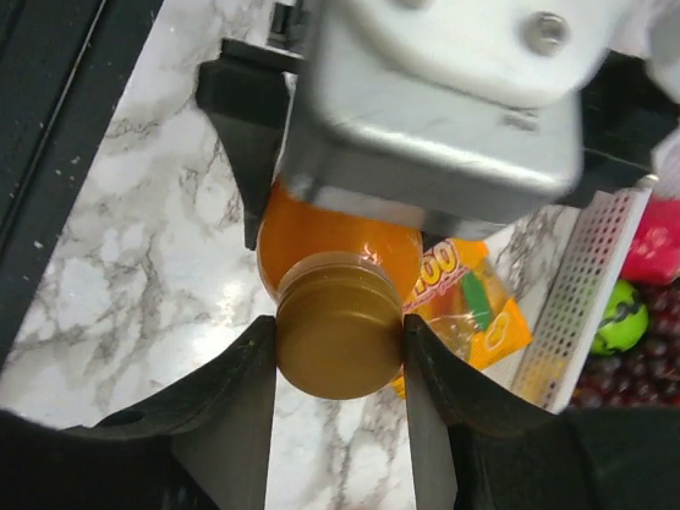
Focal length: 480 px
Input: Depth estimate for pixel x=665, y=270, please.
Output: That's 17.4 inches.
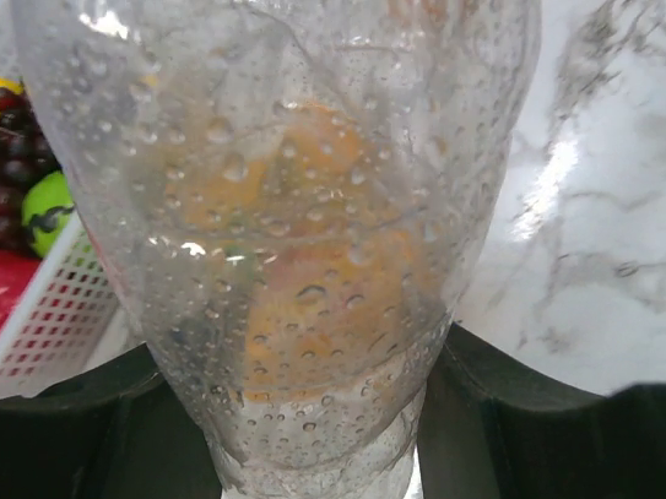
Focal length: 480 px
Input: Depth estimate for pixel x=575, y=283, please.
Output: That's 11.5 inches.
